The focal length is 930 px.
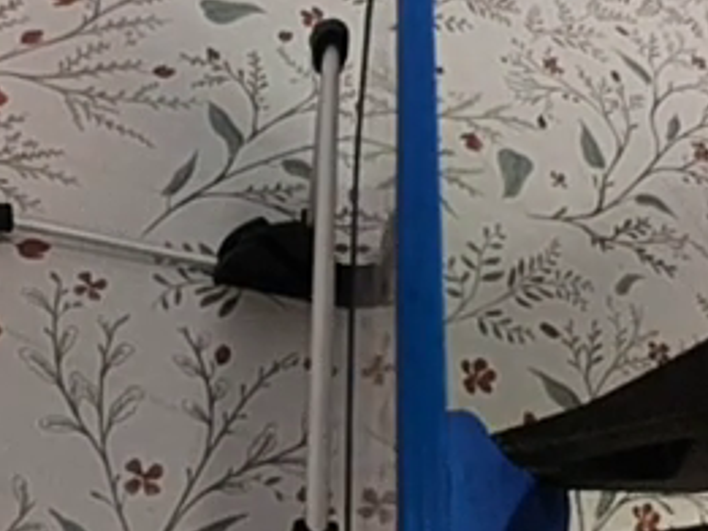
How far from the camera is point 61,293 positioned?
32.8 cm

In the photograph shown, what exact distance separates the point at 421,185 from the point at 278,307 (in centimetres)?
24.5

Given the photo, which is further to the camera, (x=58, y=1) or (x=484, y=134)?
(x=484, y=134)

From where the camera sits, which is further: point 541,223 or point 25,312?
point 541,223

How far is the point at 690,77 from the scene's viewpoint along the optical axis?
0.563m

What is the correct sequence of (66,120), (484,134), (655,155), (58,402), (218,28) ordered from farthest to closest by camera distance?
(655,155), (484,134), (218,28), (66,120), (58,402)

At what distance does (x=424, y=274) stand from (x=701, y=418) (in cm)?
11.6

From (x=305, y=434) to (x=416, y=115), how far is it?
0.226 meters

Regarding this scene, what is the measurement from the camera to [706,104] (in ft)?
1.818

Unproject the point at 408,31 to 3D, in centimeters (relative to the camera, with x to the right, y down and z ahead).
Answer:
(0.8, -3.5, 13.4)

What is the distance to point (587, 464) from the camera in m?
0.222

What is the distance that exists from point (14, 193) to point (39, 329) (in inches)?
2.33

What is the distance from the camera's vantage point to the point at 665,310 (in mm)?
439

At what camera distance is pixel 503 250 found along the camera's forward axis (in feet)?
1.373

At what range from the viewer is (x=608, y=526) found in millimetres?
358

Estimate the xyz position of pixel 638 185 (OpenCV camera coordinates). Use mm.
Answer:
(153, -44, 482)

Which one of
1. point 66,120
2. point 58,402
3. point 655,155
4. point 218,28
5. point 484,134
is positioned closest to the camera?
point 58,402

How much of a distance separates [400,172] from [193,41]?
1.056 feet

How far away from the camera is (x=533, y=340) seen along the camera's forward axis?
397mm

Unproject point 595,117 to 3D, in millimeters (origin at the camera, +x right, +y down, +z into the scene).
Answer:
(133, -83, 498)

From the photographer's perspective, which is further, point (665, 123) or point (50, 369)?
point (665, 123)

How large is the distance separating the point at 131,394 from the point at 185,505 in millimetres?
44

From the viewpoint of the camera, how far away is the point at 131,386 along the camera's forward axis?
0.319m
